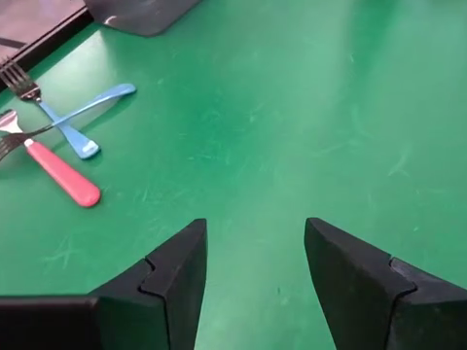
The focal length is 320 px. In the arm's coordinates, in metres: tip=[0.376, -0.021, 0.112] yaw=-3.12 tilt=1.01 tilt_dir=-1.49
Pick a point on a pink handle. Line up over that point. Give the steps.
Pink handle: at (81, 189)
Going straight down, the gripper lands at: (259, 317)
Error right in the picture ≈ -0.146 m
Error up in the picture ≈ 0.103 m
Picture right, in the arm's axes = (cos(yaw), sin(yaw)) = (cos(-3.12), sin(-3.12)) = (-1.000, -0.022)
Picture up, in the arm's axes = (-sin(yaw), cos(yaw)) = (0.022, -1.000)
Move = error right × picture right + error up × picture up = -0.146 × (-1.000, -0.022) + 0.103 × (0.022, -1.000) = (0.148, -0.100) m
Target = tip + move = (0.376, -0.021) + (0.148, -0.100) = (0.524, -0.121) m
Distance to move = √(0.148² + (-0.100)²) = 0.179 m
Lined up before moving (within 0.02 m)? 0.179 ≥ 0.02, so no
